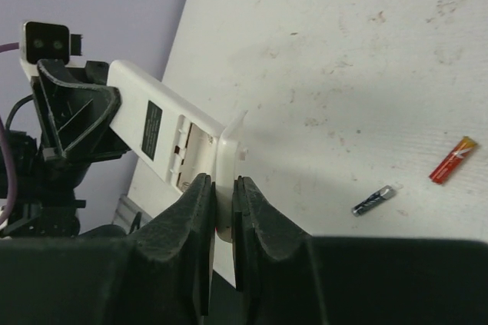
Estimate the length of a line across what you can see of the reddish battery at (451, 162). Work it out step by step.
Real span ~ 4.2 cm
Opposite edges: (434, 181), (471, 140)
Span in pixels = sqrt((471 - 434)**2 + (181 - 140)**2) = 55 px
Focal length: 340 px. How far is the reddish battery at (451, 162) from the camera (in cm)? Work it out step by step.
Depth = focal length * real span / span in pixels = 340 * 4.2 / 55 = 26.0 cm
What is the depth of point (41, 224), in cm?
36.1
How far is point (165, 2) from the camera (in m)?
0.774
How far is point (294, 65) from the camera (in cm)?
44.2
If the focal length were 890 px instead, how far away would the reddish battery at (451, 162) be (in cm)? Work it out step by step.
Depth = focal length * real span / span in pixels = 890 * 4.2 / 55 = 68.0 cm
